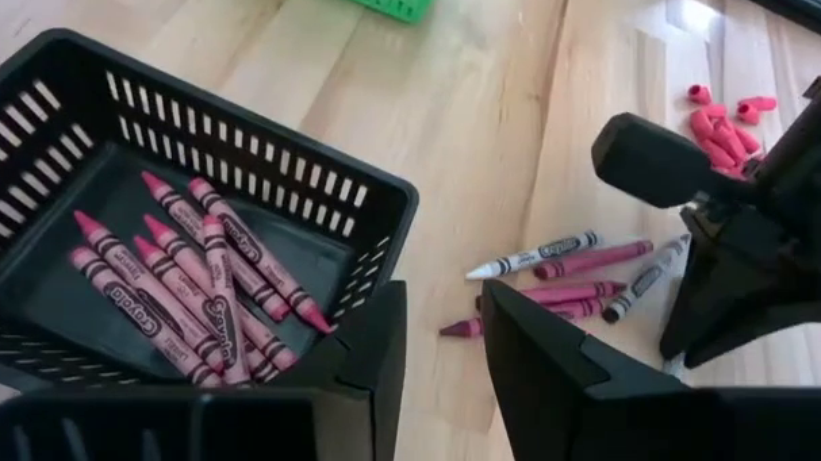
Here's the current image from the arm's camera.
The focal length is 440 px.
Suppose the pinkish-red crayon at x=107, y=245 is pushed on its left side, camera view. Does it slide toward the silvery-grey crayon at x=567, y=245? Yes
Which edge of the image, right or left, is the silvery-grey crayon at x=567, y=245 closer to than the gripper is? Right
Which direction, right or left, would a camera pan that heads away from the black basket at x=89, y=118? Right
